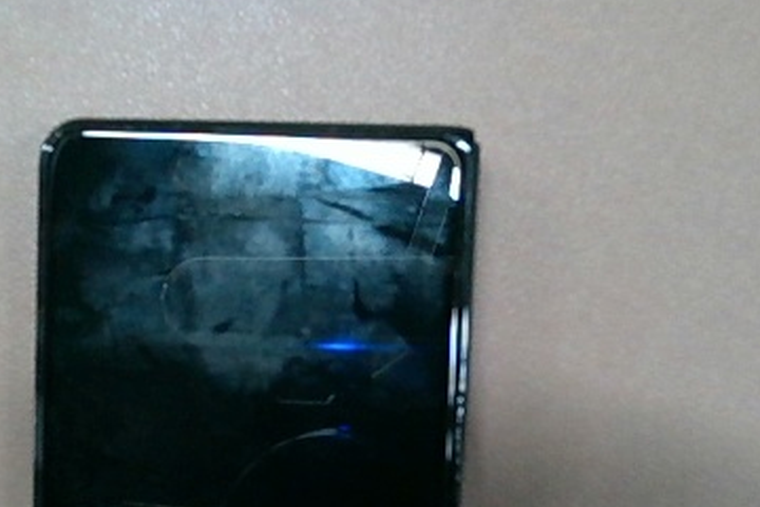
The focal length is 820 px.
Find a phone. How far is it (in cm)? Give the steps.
Position in the image: (256, 286)
Edge pixels: (37, 484), (457, 493)
Size in the image = √((457 - 37)² + (493 - 484)²) = 420 px
True size ≈ 7.0 cm
Depth = focal length · true size / size in the image = 820 · 7.0 / 420 = 13.7 cm
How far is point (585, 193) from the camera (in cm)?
13.9
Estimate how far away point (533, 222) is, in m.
0.140
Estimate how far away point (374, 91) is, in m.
0.140
